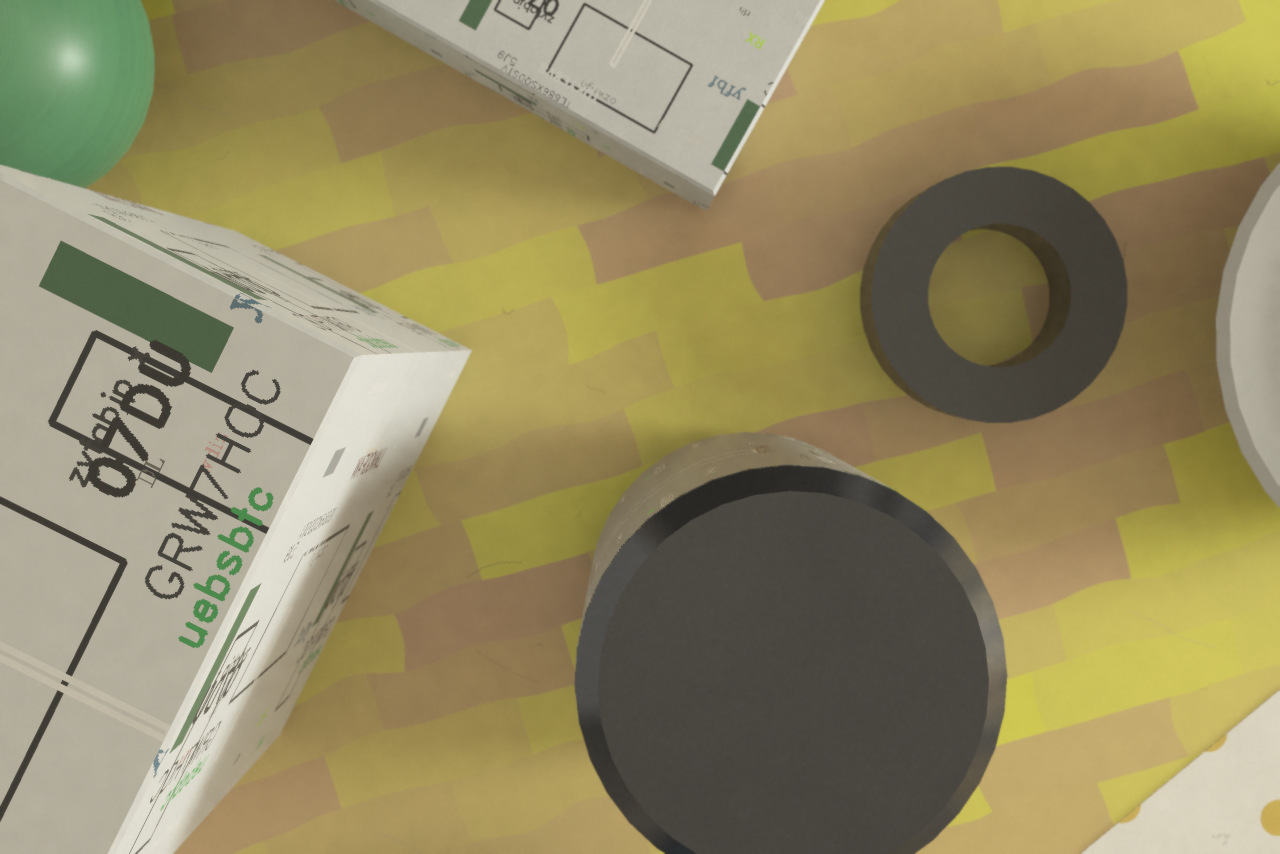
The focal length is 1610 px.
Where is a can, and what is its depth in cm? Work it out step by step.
Pixel: (784, 657)
Opposite edges: (578, 643), (1003, 643)
Apparent span = 1003 − 578 = 425 px
Physical span ≈ 7.2 cm
Depth = focal length × physical span / apparent span = 1610 × 7.2 / 425 = 27.3 cm
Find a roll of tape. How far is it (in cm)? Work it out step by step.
Pixel: (1068, 270)
Opposite edges: (860, 295), (1126, 295)
Apparent span = 1126 − 860 = 266 px
Physical span ≈ 5.9 cm
Depth = focal length × physical span / apparent span = 1610 × 5.9 / 266 = 35.7 cm
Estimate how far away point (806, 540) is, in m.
0.270
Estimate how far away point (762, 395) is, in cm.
37.9
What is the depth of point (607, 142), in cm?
34.9
